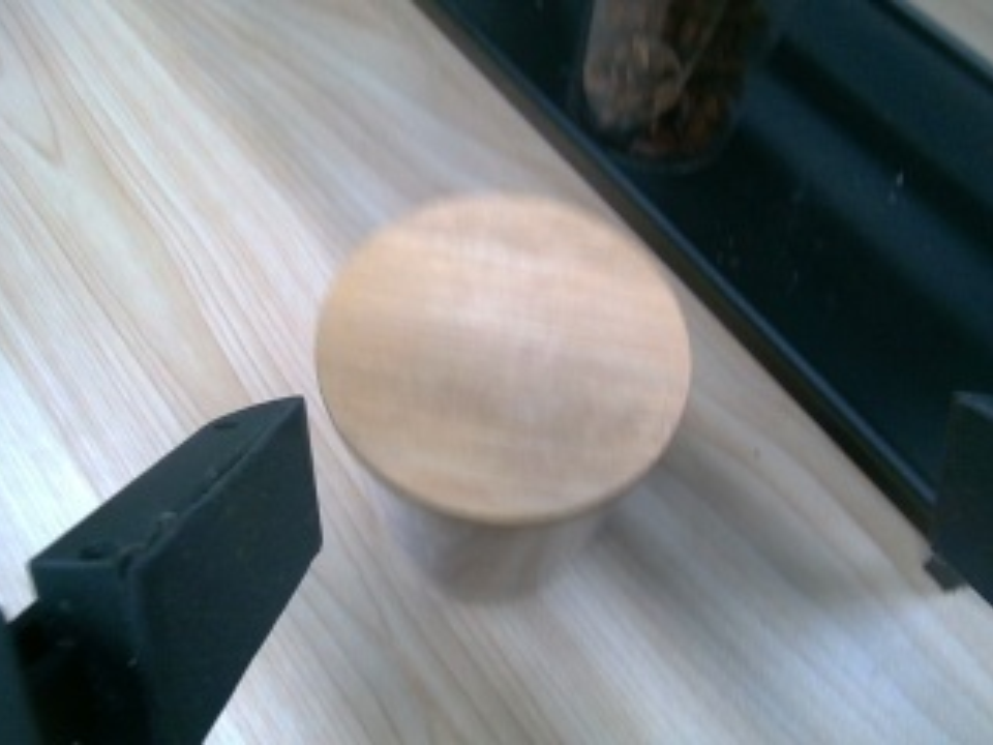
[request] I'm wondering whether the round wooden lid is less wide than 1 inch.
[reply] nope
